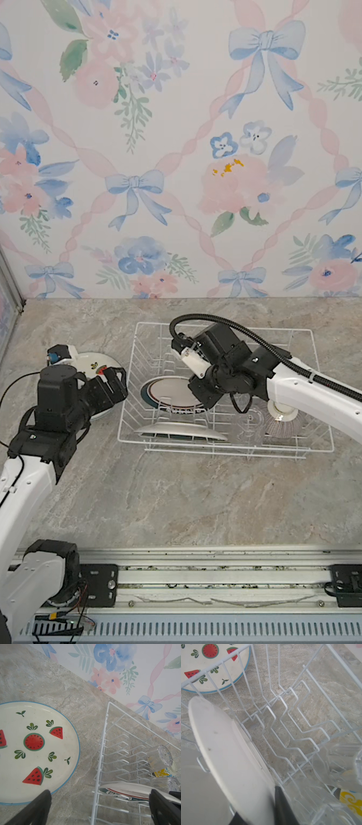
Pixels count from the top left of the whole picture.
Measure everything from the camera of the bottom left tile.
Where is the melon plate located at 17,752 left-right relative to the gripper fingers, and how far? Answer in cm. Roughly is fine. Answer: left: 17 cm
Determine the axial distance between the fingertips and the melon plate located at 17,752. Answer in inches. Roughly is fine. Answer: about 4 in
